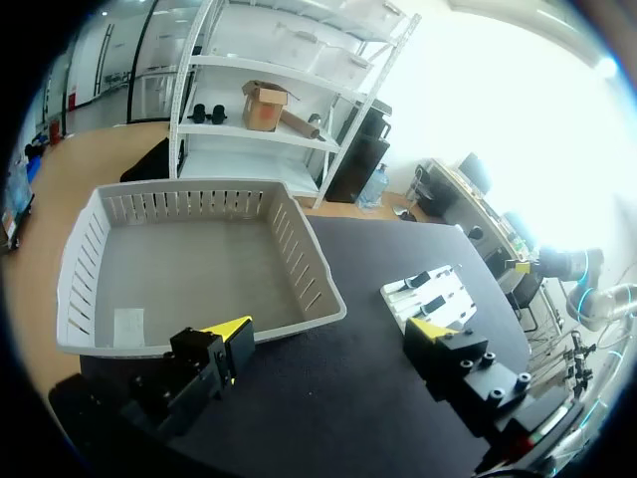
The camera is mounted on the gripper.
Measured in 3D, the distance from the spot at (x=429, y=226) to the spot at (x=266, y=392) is 67 centimeters.
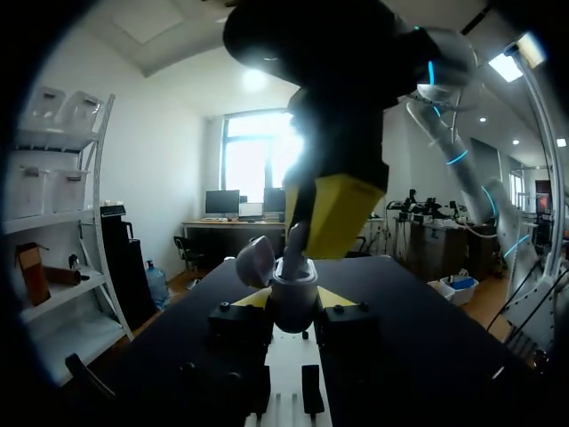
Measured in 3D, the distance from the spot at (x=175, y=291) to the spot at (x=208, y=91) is 264 centimeters.
